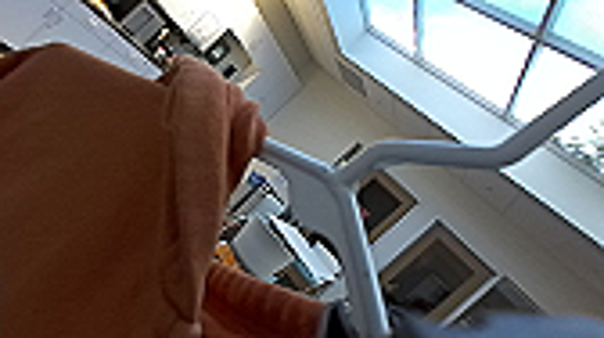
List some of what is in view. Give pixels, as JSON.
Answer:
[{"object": "hanger", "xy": [361, 235]}]

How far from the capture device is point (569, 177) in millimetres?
3069
